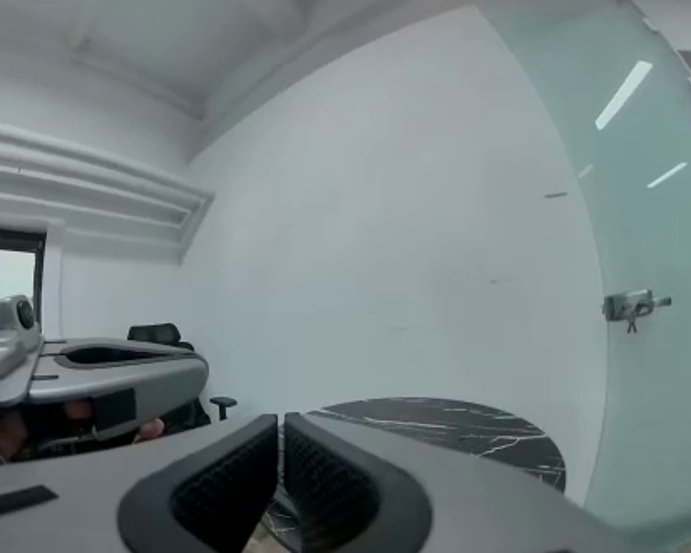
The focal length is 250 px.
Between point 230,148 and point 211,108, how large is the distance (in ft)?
2.953

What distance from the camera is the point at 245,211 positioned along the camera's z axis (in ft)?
4.861

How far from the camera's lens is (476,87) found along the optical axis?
964 millimetres

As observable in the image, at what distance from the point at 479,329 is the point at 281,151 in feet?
4.415

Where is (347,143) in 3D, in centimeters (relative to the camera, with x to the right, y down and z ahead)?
(3.0, -66.2, 121.3)

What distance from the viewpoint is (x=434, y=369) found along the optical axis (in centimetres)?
97.7

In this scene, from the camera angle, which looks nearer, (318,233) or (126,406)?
(126,406)

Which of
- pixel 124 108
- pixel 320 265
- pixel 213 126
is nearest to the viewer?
pixel 320 265

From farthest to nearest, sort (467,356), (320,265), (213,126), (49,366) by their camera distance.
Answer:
(213,126)
(320,265)
(467,356)
(49,366)

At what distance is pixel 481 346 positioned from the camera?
917mm

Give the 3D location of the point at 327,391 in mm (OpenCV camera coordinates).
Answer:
(-72, 552, 1157)

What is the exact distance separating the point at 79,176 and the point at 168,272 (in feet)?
3.134

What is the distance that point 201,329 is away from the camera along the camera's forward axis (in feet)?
5.216

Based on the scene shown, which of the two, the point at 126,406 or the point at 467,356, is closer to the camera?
the point at 126,406

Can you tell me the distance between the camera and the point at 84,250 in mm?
1096

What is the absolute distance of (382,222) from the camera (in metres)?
1.120

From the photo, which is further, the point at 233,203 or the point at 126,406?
the point at 233,203

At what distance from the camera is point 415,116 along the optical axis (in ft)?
3.534

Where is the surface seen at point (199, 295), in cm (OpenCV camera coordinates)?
(-104.4, 13.4, 162.0)

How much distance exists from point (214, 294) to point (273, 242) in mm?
600

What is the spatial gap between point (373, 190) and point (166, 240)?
163.3 cm

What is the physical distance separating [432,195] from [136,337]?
179.1cm

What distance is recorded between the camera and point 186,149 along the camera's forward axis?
6.095 ft
